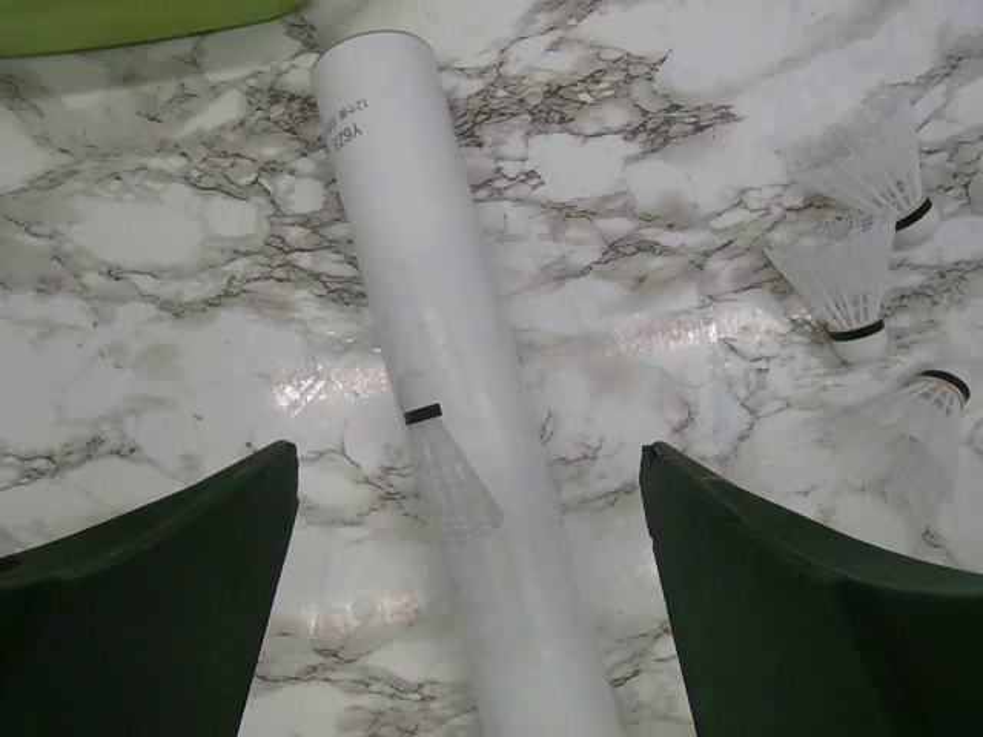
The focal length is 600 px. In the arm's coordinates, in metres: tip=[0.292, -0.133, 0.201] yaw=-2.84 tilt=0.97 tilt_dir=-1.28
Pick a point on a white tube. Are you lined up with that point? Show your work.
White tube: pixel (449, 352)
Spot straight below the gripper: (478, 443)
Offset right in the picture ≈ -0.014 m
Offset up in the picture ≈ 0.042 m
Picture right, in the arm's axes = (cos(yaw), sin(yaw)) = (cos(-2.84), sin(-2.84)) = (-0.955, -0.297)
Picture up, in the arm's axes = (-sin(yaw), cos(yaw)) = (0.297, -0.955)
Move = offset right · picture right + offset up · picture up = -0.014 · (-0.955, -0.297) + 0.042 · (0.297, -0.955) = (0.026, -0.036) m
New position = tip + move = (0.292, -0.133) + (0.026, -0.036) = (0.318, -0.169) m
Distance to move = √(0.026² + (-0.036)²) = 0.044 m
Lined up (within 0.02 m)? 0.044 ≥ 0.02, so no
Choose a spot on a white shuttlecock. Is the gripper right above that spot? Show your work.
White shuttlecock: pixel (837, 264)
Spot straight below the gripper: (478, 443)
Offset right in the picture ≈ 0.184 m
Offset up in the picture ≈ 0.090 m
Picture right, in the arm's axes = (cos(yaw), sin(yaw)) = (cos(-2.84), sin(-2.84)) = (-0.955, -0.297)
Picture up, in the arm's axes = (-sin(yaw), cos(yaw)) = (0.297, -0.955)
Move = offset right · picture right + offset up · picture up = 0.184 · (-0.955, -0.297) + 0.090 · (0.297, -0.955) = (-0.149, -0.141) m
New position = tip + move = (0.292, -0.133) + (-0.149, -0.141) = (0.143, -0.274) m
Distance to move = √((-0.149)² + (-0.141)²) = 0.205 m
Lined up (within 0.02 m)? 0.205 ≥ 0.02, so no
